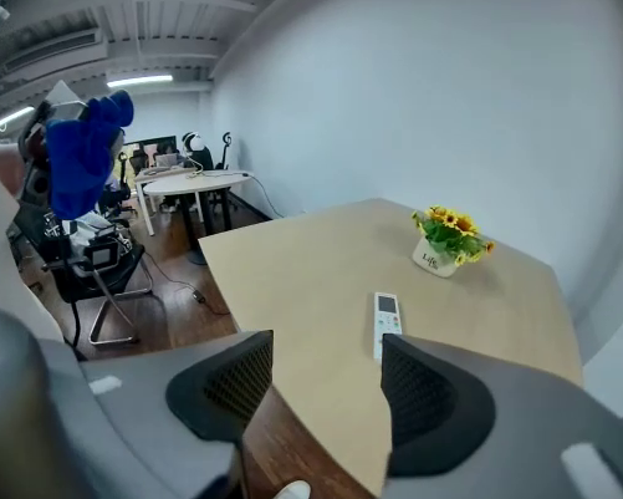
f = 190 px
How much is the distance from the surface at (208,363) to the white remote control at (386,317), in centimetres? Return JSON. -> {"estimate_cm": 31.0}
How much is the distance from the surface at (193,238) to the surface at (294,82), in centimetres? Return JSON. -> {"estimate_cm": 168.2}
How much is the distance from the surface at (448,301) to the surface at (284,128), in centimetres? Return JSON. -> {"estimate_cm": 181.2}
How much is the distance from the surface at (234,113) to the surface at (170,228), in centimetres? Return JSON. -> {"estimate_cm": 185.3}
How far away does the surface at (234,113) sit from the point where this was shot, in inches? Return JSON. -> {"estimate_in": 91.6}
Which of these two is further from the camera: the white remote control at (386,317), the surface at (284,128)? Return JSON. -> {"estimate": "surface at (284,128)"}
